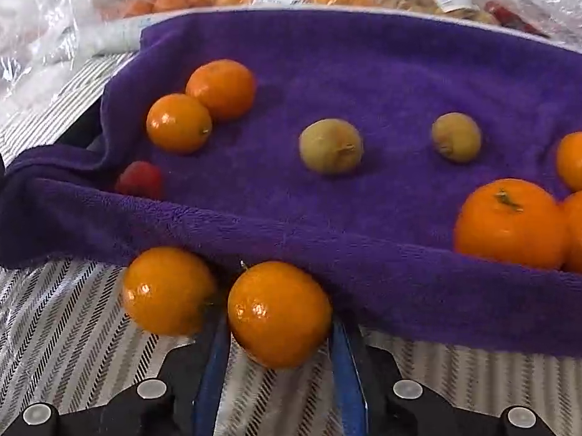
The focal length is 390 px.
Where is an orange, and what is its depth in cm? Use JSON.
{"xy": [277, 307], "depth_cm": 10.7}
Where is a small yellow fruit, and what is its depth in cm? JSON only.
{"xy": [457, 138], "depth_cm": 16.6}
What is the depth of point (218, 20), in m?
0.268
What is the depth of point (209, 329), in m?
0.104
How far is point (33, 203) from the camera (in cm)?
15.3
